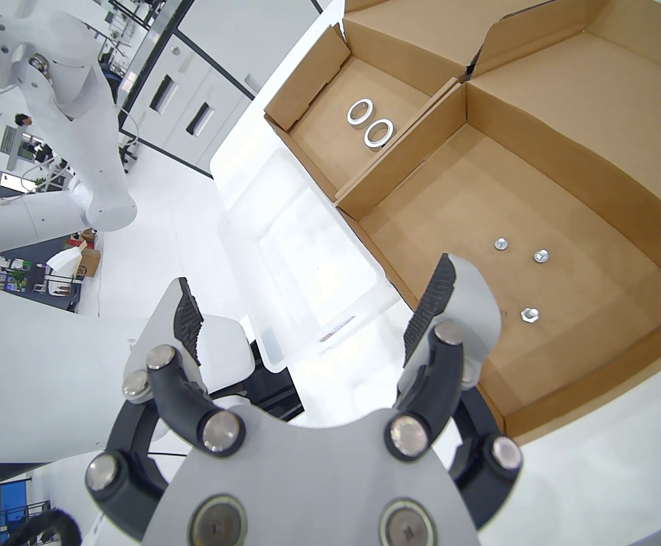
How far does the camera sit from the spot at column 571, row 440?
Answer:
about 8.1 in
Estimate the camera's range to the spot at column 325, row 100.
Answer:
about 19.9 in
Find the depth of the spot at column 89, row 176.
Answer:
about 17.1 in
In this picture, how far from the camera is the spot at column 131, row 311?
Answer:
about 105.0 in
Distance from camera to the spot at column 252, row 23: does it exceed 10 in? Yes or no?
Answer:
yes
Estimate how far from the lens the spot at column 405, row 202 is.
Answer:
about 14.1 in
So how far away from us is the spot at column 92, row 145 in this picture?
Answer:
about 15.2 in
What distance is there between the spot at column 89, row 176 and the spot at column 131, row 311?
Answer:
about 111.6 in
